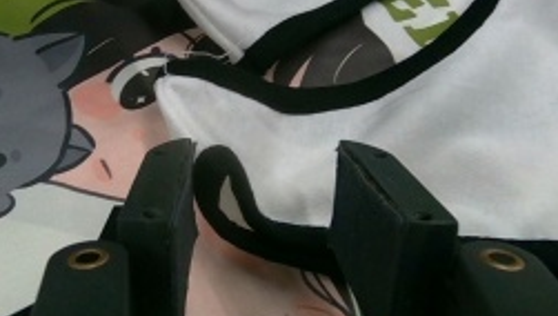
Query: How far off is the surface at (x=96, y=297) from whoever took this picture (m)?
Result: I'd say 0.06 m.
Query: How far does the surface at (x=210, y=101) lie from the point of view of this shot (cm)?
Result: The surface at (x=210, y=101) sits about 13 cm away.
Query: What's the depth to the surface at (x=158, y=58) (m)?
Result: 0.15 m.
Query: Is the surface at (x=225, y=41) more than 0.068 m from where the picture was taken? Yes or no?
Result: Yes
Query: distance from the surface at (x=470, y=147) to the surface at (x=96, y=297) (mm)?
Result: I'd say 104 mm.
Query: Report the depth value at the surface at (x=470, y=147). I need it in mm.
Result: Estimated at 131 mm.
